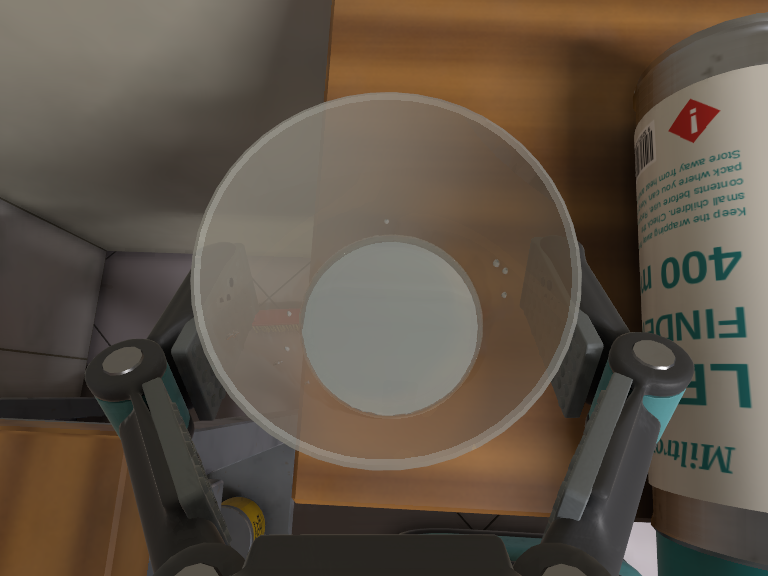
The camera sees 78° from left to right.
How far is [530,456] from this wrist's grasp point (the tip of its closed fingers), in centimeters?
10.2

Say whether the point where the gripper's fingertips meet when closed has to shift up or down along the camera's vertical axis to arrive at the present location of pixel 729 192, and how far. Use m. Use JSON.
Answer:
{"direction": "up", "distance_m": 0.029}

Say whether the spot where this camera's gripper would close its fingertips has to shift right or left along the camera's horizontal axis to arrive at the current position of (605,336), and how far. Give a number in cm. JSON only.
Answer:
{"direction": "right", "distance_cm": 4.7}

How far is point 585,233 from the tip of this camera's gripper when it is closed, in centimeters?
11.5

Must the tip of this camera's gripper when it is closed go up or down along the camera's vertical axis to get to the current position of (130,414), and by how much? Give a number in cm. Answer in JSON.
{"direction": "down", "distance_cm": 2.6}

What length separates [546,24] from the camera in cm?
23.2

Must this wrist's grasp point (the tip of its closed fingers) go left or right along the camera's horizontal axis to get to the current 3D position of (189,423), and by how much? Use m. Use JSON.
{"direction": "left", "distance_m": 0.046}

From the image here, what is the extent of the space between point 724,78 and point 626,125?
0.203ft

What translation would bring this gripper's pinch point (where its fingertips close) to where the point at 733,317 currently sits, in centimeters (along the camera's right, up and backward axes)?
(10.3, -0.9, -0.5)

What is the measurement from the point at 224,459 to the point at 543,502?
344mm

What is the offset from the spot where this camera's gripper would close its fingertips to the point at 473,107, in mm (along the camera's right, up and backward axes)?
(41, 84, -87)

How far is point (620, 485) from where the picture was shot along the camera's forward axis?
79mm

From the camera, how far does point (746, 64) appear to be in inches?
6.11

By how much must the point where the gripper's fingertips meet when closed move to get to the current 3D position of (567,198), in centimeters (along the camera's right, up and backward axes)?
(8.1, 3.9, -7.5)

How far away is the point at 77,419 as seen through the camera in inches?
42.66

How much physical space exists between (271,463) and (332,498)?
666mm

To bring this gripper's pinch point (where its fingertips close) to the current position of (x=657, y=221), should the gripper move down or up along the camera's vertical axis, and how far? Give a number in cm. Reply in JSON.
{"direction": "up", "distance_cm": 2.3}

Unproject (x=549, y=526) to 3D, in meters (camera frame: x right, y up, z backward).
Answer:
(0.029, -0.042, -0.084)

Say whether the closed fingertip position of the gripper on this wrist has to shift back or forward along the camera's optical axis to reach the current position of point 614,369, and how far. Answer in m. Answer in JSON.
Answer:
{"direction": "back", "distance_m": 0.042}

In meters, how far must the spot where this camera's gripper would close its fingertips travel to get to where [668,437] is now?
0.10
